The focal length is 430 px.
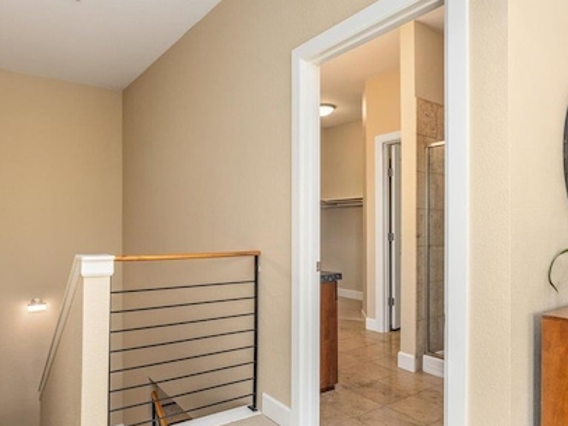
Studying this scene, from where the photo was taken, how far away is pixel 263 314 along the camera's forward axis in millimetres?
2625

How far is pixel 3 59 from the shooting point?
4.02 metres

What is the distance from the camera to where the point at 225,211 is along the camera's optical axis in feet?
9.95

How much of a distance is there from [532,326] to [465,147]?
688 mm

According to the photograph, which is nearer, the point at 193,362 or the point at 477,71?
the point at 477,71

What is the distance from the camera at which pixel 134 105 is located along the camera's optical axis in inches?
187

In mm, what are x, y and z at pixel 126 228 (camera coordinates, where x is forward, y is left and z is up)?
(4982, 1901, -186)

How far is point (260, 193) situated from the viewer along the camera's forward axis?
268 centimetres

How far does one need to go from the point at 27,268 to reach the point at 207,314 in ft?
8.37

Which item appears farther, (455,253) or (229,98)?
(229,98)

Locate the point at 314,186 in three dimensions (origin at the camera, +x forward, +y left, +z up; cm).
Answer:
(238, -15, 14)

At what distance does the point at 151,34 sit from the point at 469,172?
3007 millimetres

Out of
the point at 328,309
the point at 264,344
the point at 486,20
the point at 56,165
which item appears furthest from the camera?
the point at 56,165

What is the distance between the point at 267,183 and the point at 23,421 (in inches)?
157

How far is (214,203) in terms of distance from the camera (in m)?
3.16

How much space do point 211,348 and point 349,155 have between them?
462cm

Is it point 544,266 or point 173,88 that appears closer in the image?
point 544,266

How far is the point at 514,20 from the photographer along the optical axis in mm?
1626

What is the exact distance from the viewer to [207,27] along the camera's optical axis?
10.9ft

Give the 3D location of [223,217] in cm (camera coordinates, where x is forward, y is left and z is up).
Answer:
(305, 44, -3)

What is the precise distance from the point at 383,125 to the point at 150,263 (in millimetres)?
2872

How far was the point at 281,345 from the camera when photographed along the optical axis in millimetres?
2466

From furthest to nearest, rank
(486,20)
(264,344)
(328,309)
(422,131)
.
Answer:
(422,131) > (328,309) > (264,344) > (486,20)
